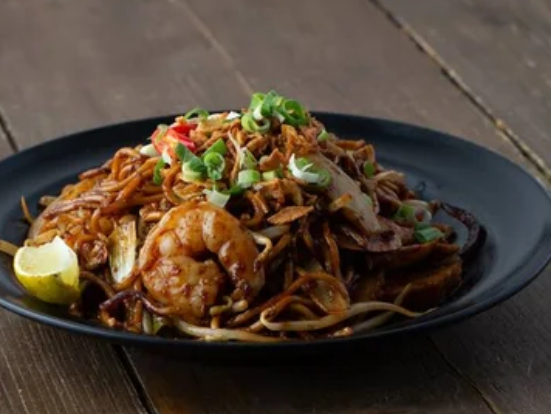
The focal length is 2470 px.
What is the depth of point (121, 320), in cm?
109.3
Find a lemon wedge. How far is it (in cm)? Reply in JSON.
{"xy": [48, 272], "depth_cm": 108.9}
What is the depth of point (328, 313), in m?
1.07
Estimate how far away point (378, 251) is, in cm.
110.6
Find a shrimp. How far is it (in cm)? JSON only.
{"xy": [192, 261], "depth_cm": 107.7}
